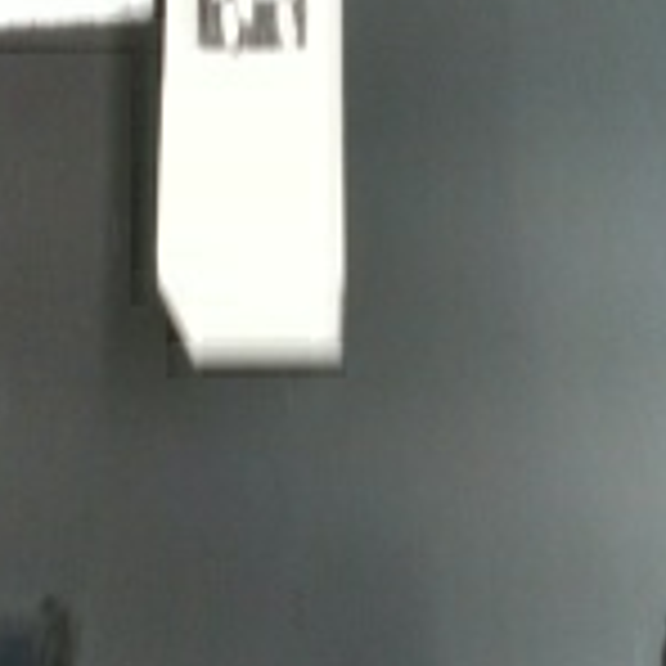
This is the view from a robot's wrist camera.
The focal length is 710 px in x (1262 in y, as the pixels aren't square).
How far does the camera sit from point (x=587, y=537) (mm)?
139 millimeters
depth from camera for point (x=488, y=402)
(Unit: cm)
14.1 centimeters
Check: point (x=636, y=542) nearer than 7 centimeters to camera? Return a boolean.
False
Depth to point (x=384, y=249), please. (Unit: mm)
146 millimeters
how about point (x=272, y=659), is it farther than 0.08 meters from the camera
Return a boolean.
True
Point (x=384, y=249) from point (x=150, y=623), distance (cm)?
6.2 centimeters
